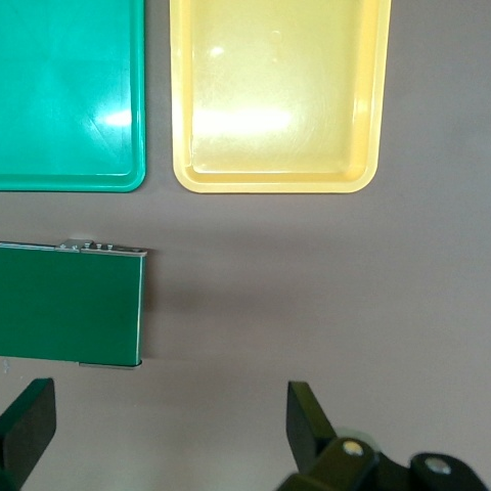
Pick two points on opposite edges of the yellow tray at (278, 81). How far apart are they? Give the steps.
Physical span ≈ 26.4 cm
Edge pixels: (173, 96), (382, 96)
Span in pixels = 382 - 173 = 209 px
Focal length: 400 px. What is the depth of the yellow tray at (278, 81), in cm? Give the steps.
Distance = focal length * physical span / span in pixels = 400 * 26.4 / 209 = 50.5 cm
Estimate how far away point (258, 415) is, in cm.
60.9
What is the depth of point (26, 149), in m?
0.538
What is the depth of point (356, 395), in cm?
60.0
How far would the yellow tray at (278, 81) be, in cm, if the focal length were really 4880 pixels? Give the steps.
Distance = focal length * physical span / span in pixels = 4880 * 26.4 / 209 = 616.4 cm
